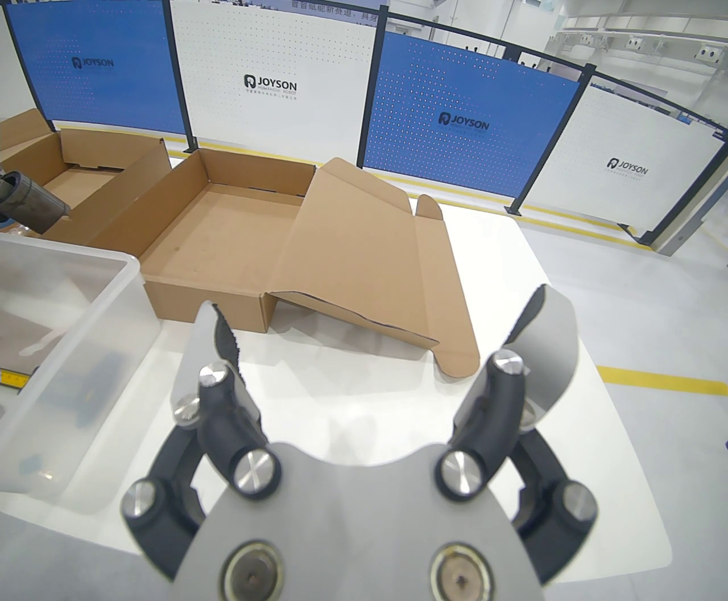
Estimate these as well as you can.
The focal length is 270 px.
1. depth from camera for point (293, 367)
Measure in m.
Its depth is about 0.292 metres.
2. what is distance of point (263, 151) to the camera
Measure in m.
Its depth is about 2.345 metres.
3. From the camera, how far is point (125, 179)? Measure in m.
I'd estimate 0.395 metres.
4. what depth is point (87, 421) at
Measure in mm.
The camera is 207 millimetres from point (87, 421).
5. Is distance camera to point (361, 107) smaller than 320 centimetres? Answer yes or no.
Yes
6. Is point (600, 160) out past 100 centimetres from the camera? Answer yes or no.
Yes
